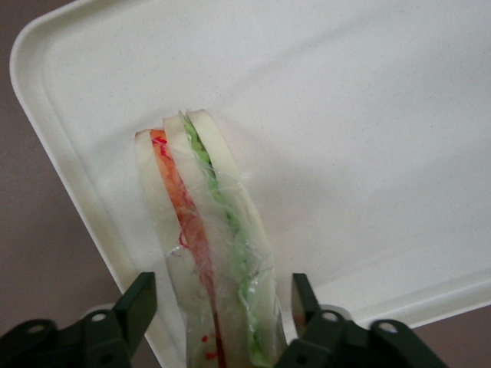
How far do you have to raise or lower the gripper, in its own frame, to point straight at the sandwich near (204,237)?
3.1 cm up relative to the gripper axis.

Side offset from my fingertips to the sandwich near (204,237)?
Just about 0.9 cm to the left.

